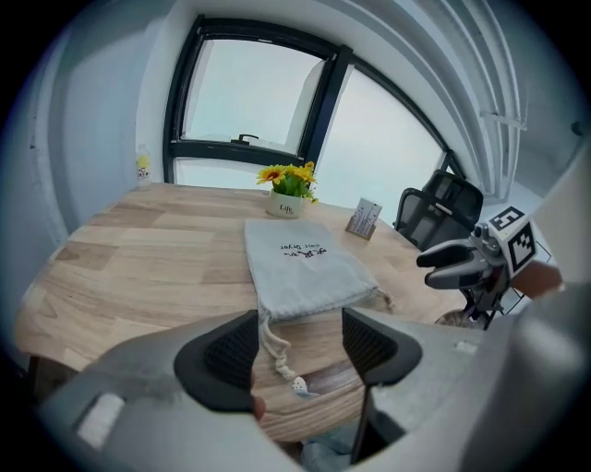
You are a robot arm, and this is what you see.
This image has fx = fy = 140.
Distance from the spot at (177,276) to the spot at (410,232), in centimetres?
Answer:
Straight line: 103.9 cm.
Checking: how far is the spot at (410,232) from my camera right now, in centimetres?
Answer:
72.1 cm or so.
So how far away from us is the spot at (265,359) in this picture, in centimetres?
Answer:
The depth is 13.8 cm.
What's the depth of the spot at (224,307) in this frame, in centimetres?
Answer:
Looks like 18.0 cm.
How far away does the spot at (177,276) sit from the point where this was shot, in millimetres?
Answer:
Maybe 190 mm.
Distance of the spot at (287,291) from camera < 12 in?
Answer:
Yes.
